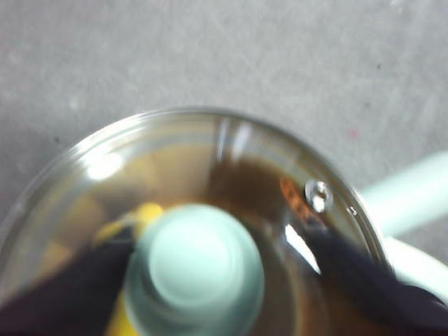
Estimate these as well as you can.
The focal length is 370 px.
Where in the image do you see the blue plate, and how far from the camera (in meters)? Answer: Blue plate not found.
